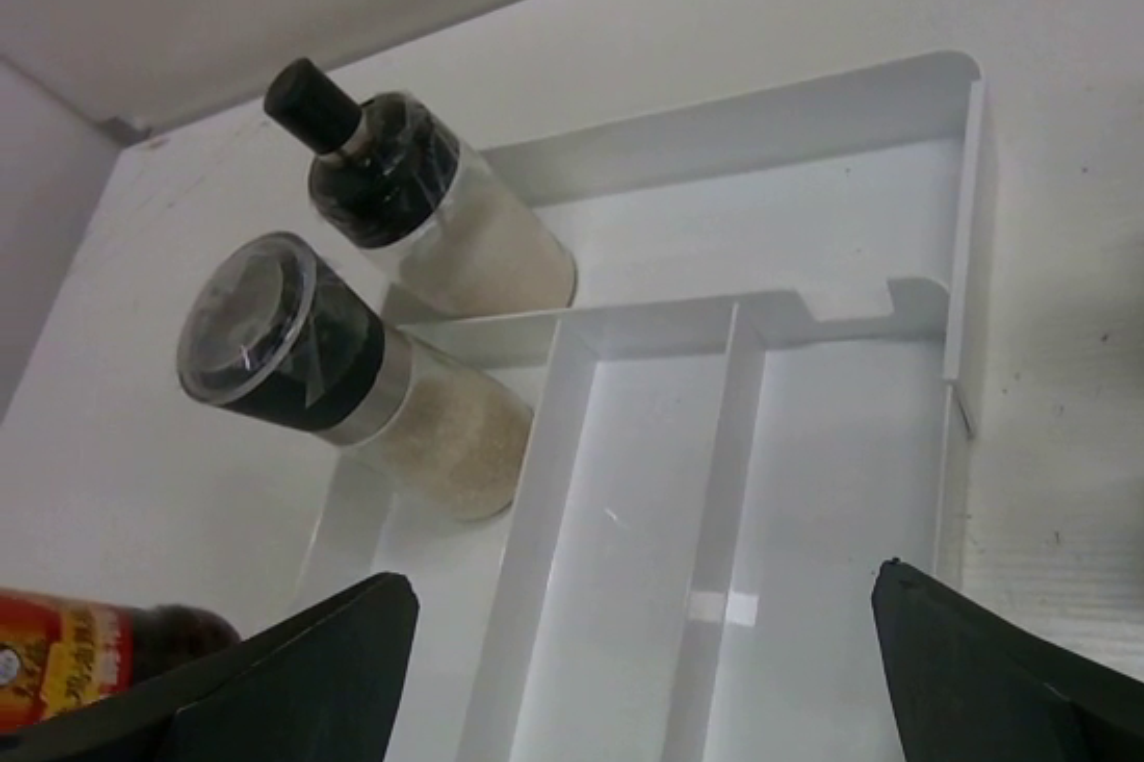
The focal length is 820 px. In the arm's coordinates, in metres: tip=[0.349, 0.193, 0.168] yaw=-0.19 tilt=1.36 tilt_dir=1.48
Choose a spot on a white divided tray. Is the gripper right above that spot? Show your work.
White divided tray: pixel (729, 704)
Going straight down, the gripper lands at: (855, 715)
Offset right in the image ≈ -0.043 m
Offset up in the image ≈ 0.007 m
Image right, in the arm's axes = (cos(yaw), sin(yaw)) = (cos(-0.19), sin(-0.19)) = (0.982, -0.189)
Image up, in the arm's axes = (-sin(yaw), cos(yaw)) = (0.189, 0.982)
Move = offset right × image right + offset up × image up = -0.043 × (0.982, -0.189) + 0.007 × (0.189, 0.982) = (-0.041, 0.015) m
New position = tip + move = (0.349, 0.193) + (-0.041, 0.015) = (0.308, 0.208) m
Distance to move = √((-0.041)² + 0.015²) = 0.044 m
Lined up (within 0.02 m)? 0.044 ≥ 0.02, so no
